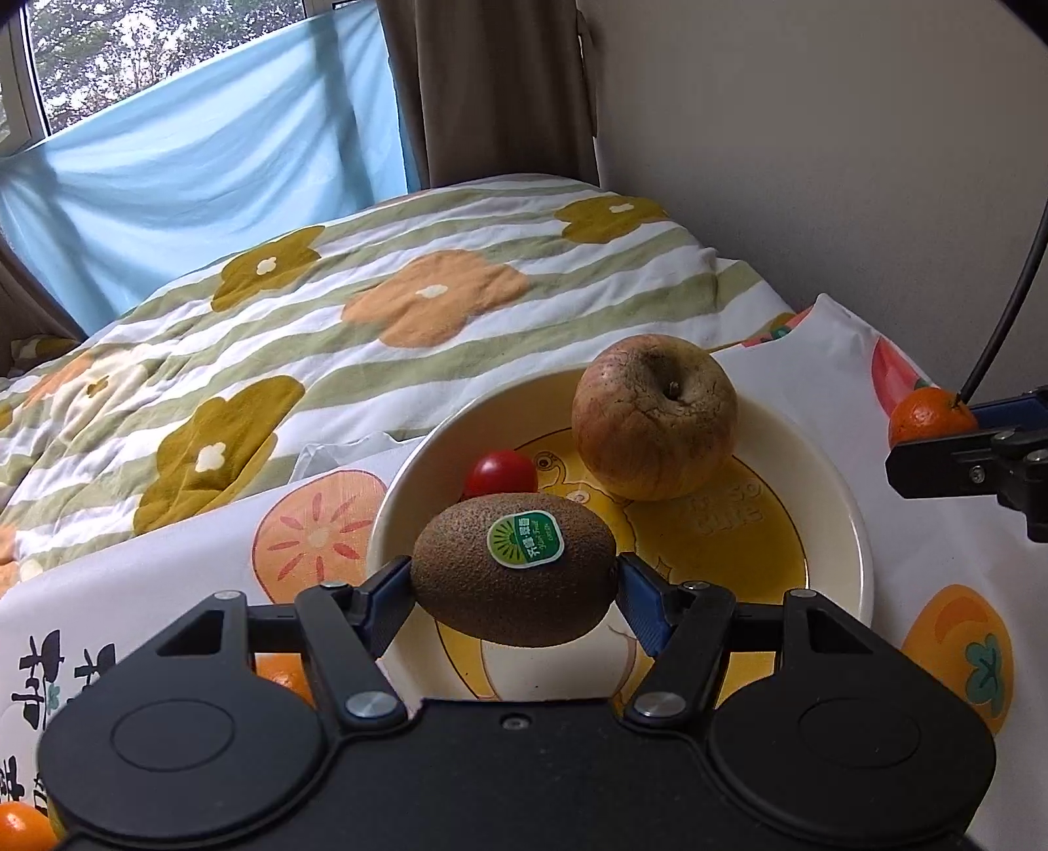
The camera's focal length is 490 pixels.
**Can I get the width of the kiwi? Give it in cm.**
I'd put it at 6 cm.

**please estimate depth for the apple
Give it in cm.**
Around 18 cm.

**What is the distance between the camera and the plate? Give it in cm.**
Somewhere near 20 cm.

